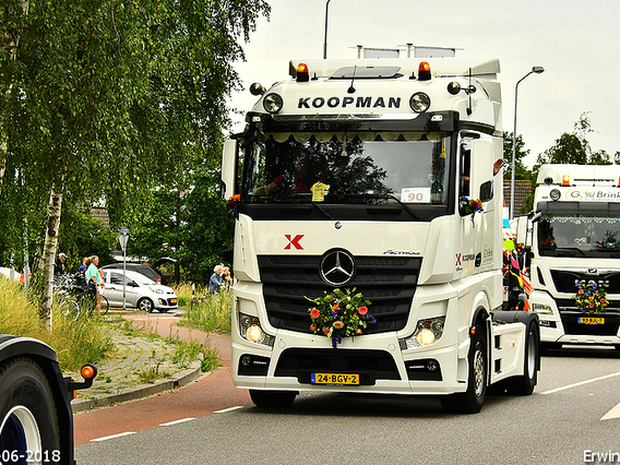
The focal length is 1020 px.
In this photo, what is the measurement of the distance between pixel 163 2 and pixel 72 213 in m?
11.3

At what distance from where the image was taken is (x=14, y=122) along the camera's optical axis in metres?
11.7

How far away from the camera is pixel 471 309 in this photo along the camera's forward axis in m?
10.8

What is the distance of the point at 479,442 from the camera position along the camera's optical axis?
29.8ft

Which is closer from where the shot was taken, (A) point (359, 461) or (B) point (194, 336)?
(A) point (359, 461)

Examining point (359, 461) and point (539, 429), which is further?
point (539, 429)

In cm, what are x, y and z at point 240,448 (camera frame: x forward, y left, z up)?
(865, 58, -182)

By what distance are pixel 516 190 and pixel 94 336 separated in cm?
5892

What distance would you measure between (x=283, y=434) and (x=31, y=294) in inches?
376

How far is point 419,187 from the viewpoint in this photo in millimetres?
10339

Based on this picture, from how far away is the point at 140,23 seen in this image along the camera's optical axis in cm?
1116

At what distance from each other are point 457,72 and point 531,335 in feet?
12.8

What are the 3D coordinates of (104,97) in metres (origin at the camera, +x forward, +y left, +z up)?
(11.11, 2.23, 1.46)

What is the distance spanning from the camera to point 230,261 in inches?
2437

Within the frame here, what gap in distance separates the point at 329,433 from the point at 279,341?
1279 mm

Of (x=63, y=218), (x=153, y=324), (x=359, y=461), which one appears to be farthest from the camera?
(x=153, y=324)

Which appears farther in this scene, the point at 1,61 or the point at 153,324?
the point at 153,324

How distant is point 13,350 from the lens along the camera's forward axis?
4590 mm

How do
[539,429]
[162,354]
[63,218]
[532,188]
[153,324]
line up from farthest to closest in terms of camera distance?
[532,188] → [153,324] → [63,218] → [162,354] → [539,429]

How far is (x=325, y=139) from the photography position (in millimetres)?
10663

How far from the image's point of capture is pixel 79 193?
14273 millimetres

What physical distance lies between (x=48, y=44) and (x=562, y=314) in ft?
40.7

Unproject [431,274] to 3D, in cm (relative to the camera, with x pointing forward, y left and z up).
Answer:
(1016, -121, -42)
